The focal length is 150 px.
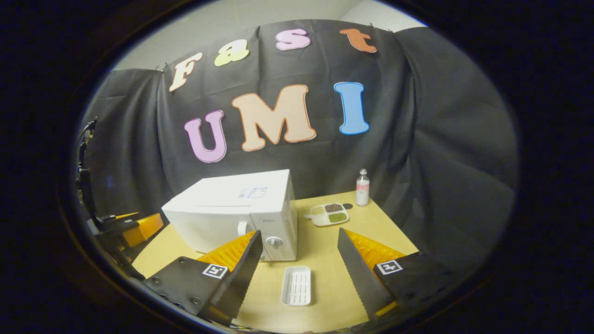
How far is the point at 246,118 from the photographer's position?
2.124ft

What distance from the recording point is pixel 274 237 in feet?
1.11

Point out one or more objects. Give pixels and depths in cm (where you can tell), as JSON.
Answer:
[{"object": "bottle", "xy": [363, 188], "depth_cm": 60.3}, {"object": "empty white tray", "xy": [296, 285]}, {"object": "microwave", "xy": [232, 214], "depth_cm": 32.1}, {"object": "table", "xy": [320, 250], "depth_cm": 42.0}, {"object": "food plate", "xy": [330, 214], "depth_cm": 60.6}]

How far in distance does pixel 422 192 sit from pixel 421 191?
0.01 meters

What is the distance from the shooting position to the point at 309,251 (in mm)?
425

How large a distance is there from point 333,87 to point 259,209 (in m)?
0.67

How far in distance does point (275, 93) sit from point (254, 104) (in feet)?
0.39

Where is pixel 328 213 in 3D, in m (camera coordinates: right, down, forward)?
(0.140, 0.212, 0.615)

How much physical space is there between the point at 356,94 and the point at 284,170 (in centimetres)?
54.5

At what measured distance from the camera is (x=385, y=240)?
381 mm

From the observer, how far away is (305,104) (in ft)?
2.06

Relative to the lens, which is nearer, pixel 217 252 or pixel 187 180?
pixel 217 252

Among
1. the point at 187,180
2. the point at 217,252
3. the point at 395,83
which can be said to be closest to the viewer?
the point at 217,252

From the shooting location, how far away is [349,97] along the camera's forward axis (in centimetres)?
60.1

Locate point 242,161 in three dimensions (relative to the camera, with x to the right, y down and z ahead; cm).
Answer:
(-27.7, -5.4, 73.3)

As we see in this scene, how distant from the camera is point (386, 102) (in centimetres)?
58.7

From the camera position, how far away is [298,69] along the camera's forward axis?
1.835ft

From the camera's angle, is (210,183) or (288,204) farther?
(210,183)
